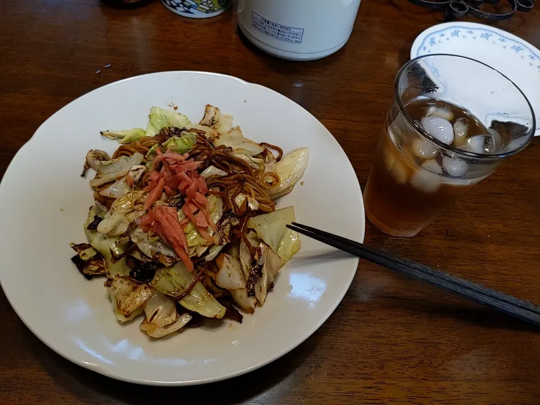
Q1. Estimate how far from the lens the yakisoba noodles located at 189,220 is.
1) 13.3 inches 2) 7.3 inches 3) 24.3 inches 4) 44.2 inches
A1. 1)

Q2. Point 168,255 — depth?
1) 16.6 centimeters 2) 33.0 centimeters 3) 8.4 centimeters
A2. 2)

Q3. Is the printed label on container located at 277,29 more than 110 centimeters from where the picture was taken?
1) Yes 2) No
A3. 2)

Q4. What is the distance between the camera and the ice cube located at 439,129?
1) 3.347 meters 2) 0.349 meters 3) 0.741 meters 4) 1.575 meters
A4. 2)

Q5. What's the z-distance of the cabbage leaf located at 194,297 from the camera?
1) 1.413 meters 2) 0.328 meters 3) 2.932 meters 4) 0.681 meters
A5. 2)

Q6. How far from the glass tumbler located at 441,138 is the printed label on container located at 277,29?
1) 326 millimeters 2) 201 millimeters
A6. 2)

